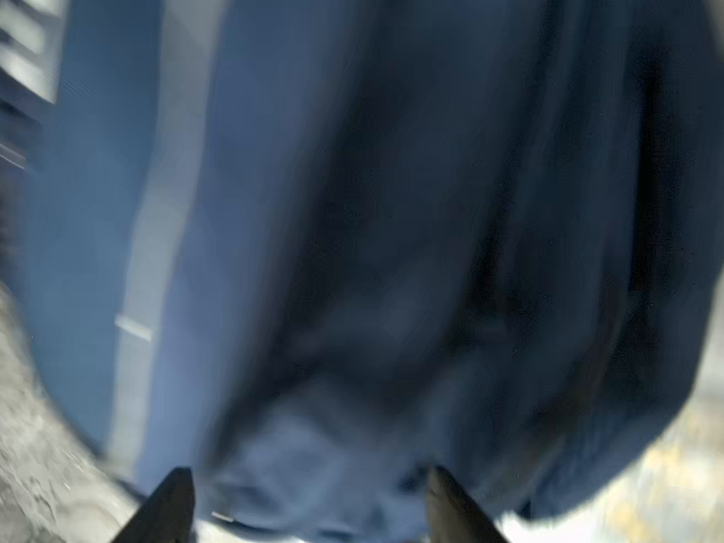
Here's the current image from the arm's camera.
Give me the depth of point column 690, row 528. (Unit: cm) Approximately 17.2 centimetres.
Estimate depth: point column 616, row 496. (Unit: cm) Its depth is about 18.0 centimetres.
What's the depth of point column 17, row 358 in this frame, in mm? About 385 millimetres.
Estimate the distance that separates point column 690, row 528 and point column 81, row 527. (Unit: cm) It comes to 50.4 centimetres.
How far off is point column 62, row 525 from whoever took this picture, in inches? 14.7 inches from the camera.
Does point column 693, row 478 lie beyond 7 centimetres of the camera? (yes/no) Yes
